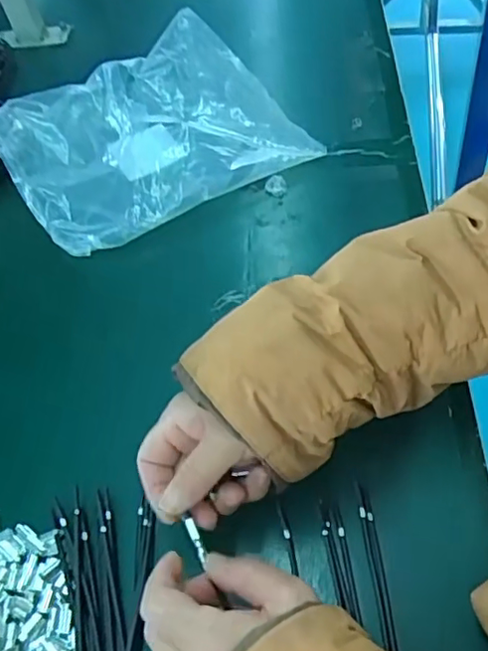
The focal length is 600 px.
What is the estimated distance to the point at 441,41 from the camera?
5.725 feet

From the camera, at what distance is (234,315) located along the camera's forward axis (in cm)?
35.4

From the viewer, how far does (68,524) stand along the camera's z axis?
0.41 metres

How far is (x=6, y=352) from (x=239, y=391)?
31.1 centimetres

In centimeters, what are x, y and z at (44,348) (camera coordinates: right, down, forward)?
(-17.7, 2.1, 54.0)

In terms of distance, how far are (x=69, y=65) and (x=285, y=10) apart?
11.19 inches

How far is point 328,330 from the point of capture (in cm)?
32.6

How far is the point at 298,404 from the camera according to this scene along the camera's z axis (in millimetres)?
317

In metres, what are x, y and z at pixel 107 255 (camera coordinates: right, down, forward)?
(-0.122, -0.062, 0.547)

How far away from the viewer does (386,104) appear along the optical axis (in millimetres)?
631

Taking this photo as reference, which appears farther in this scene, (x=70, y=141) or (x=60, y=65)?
(x=60, y=65)

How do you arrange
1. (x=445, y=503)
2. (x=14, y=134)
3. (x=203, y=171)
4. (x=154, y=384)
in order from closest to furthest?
(x=445, y=503)
(x=154, y=384)
(x=203, y=171)
(x=14, y=134)

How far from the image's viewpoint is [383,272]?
338mm

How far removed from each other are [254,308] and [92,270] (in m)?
0.24

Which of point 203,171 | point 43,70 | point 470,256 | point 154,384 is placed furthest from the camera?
point 43,70

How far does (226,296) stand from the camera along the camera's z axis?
1.678ft

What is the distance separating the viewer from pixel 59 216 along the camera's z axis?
22.47 inches

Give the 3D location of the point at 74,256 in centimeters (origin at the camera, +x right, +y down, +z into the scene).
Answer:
(-15.4, -6.2, 55.3)

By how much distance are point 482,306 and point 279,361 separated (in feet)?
0.39

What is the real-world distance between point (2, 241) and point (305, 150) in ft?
0.99

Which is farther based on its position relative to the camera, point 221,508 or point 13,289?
point 13,289

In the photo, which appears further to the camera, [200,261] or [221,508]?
[200,261]

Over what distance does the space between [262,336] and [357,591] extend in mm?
172
